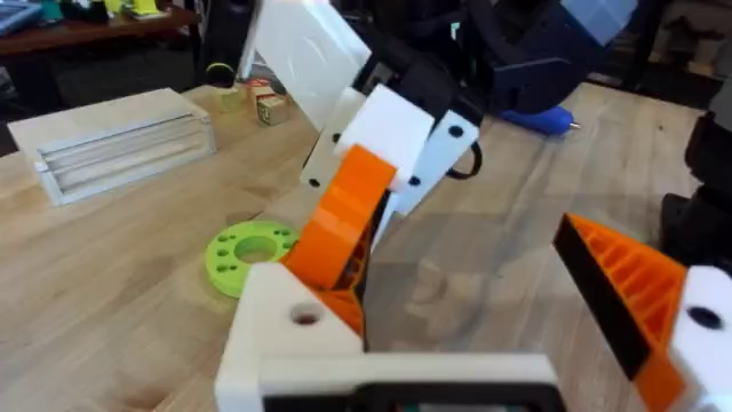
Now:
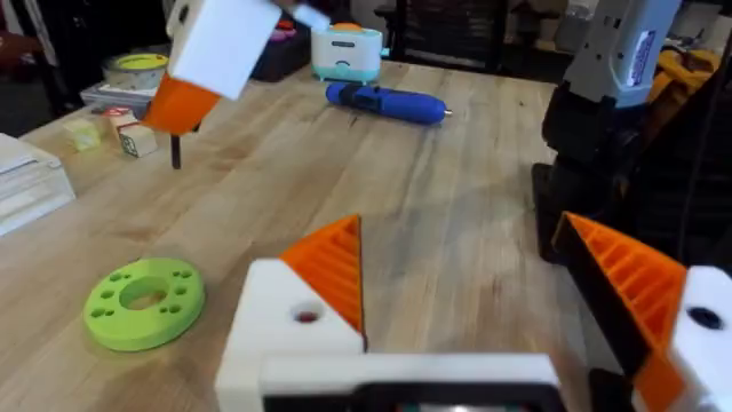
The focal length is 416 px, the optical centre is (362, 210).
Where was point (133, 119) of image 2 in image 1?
[271, 91]
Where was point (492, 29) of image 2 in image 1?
[636, 44]
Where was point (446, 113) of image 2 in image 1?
[572, 126]
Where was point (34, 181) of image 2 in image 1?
[188, 131]
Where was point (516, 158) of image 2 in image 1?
[646, 184]
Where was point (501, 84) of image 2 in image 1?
[640, 104]
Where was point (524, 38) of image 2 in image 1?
[674, 58]
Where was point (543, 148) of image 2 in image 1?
[682, 178]
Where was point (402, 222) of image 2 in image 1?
[507, 227]
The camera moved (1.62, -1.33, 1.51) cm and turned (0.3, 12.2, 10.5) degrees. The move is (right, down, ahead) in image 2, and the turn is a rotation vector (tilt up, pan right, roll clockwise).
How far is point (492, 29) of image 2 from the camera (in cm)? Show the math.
Same point in image 1: (636, 44)
Lens distortion: small
Corrected for the turn = (636, 44) rotated by (-0.3, -12.2, -10.5) degrees = (493, 28)
Parallax in x = 493 - 492 = 1 px, too small to triangulate
Estimated depth ≈ 170.2 cm
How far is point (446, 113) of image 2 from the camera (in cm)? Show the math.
Same point in image 1: (572, 126)
Lens distortion: small
Corrected for the turn = (572, 126) rotated by (-0.3, -12.2, -10.5) degrees = (454, 108)
Parallax in x = 454 - 446 = 8 px, too small to triangulate
Estimated depth ≈ 69.3 cm
